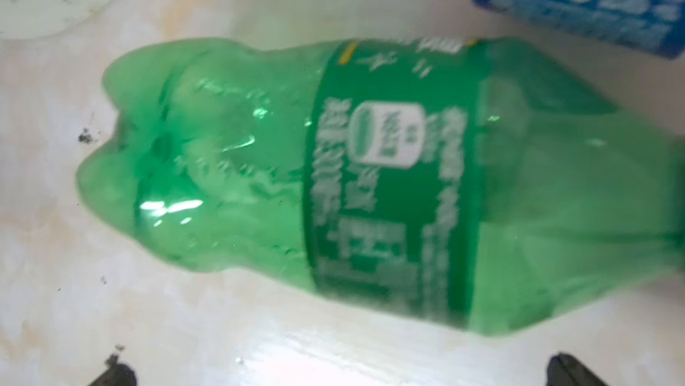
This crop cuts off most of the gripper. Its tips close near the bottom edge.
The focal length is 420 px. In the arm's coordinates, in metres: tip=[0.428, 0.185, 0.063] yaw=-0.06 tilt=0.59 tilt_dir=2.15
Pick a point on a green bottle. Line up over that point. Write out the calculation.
Green bottle: at (375, 181)
Spot straight below the gripper: (390, 302)
Offset right in the picture ≈ 0.013 m, after correcting for the viewing angle (in raw pixels, the point is left of the landing spot)
Offset up in the picture ≈ 0.044 m
Picture right, in the arm's axes = (cos(yaw), sin(yaw)) = (cos(-0.06), sin(-0.06)) = (0.998, -0.060)
Picture up, in the arm's axes = (-sin(yaw), cos(yaw)) = (0.060, 0.998)
Move = offset right × picture right + offset up × picture up = 0.013 × (0.998, -0.060) + 0.044 × (0.060, 0.998) = (0.016, 0.043) m
Target = tip + move = (0.428, 0.185) + (0.016, 0.043) = (0.444, 0.228) m
Length of the move = √(0.016² + 0.043²) = 0.046 m
Already lined up (within 0.02 m)? 0.046 ≥ 0.02, so no
